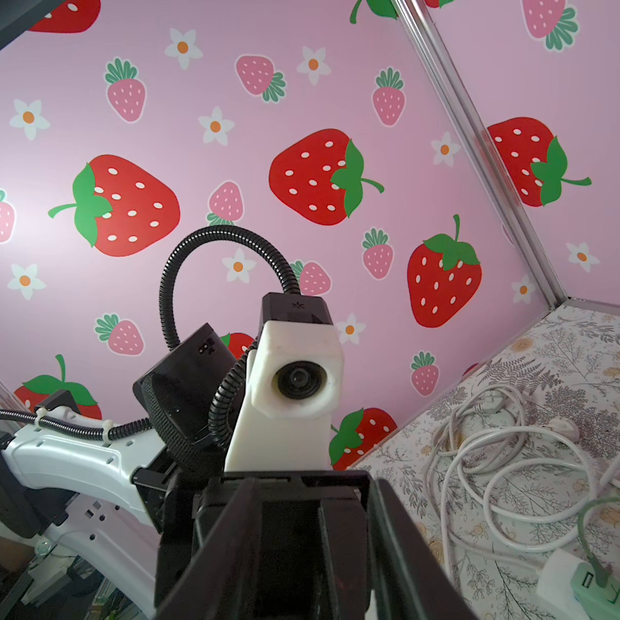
Question: The white power strip: still ahead of the fingertips after they advance 2 inches in the direction they face? Format: JSON
Answer: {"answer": true}

Question: Vertically, in the gripper's view, how far is the white power strip from the jaws' center line? Use inches. Format: JSON Positive means down.
Answer: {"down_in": 11}

Question: Left or right of the gripper: the white power strip? Format: JSON
Answer: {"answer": "right"}

